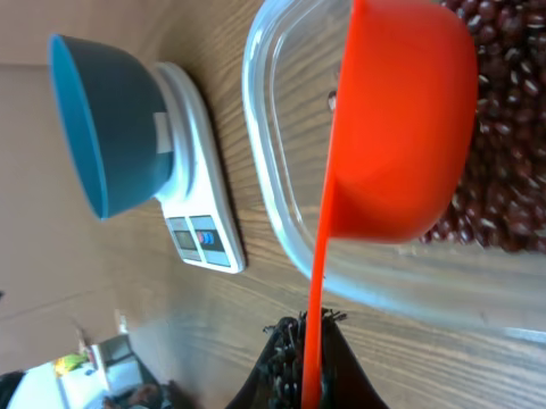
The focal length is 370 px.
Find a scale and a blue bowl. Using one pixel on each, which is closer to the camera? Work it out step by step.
Scale: at (191, 194), depth ≈ 36.7 cm
Blue bowl: at (110, 103), depth ≈ 27.9 cm
Depths: 27.9 < 36.7
Closer to the camera: blue bowl
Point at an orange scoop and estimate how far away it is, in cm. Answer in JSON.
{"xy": [406, 91], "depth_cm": 9.4}
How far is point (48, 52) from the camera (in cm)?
83.4
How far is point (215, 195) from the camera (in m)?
0.339
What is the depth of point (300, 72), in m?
0.239
